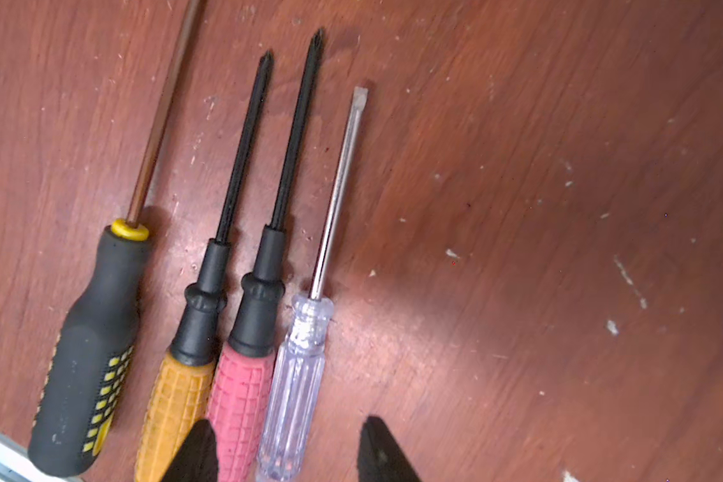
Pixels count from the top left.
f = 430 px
To turn away from the black-and-yellow screwdriver located at x=87, y=361, should the wrist camera pan right or left?
[A] left
[B] right
[B]

To back off from the black-and-yellow screwdriver located at x=87, y=361, should the gripper head right or left in the camera's view?
[A] left
[B] right
[B]

